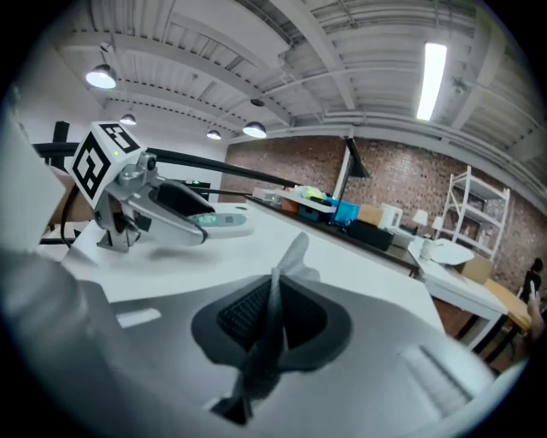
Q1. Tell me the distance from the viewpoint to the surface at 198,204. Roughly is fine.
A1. approximately 20 centimeters

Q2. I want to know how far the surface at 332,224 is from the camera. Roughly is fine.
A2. approximately 68 centimeters

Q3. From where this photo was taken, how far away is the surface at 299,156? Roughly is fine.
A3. approximately 317 centimeters

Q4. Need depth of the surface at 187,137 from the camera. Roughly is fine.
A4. approximately 393 centimeters

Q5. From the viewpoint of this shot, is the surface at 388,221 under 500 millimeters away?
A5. no

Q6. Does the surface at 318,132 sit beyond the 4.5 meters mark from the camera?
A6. no

